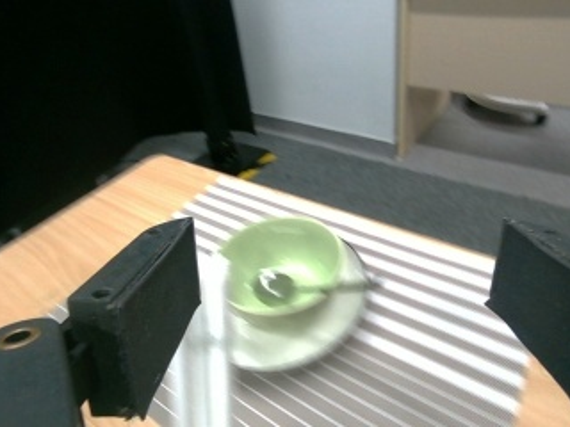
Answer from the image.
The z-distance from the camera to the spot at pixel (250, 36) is 1744 millimetres.
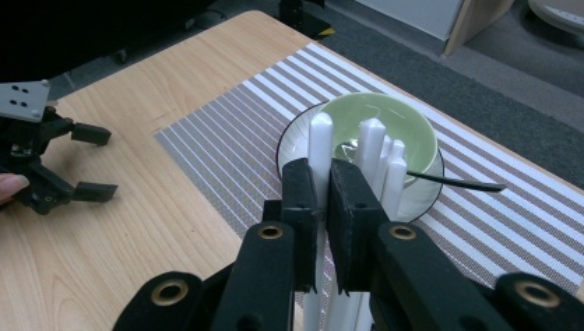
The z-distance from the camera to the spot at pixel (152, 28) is 1443 millimetres.
